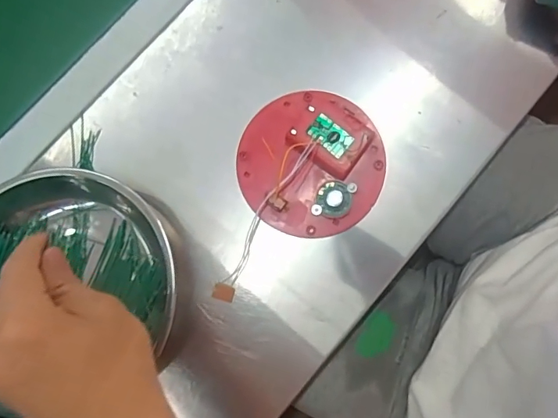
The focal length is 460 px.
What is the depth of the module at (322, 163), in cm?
38.8
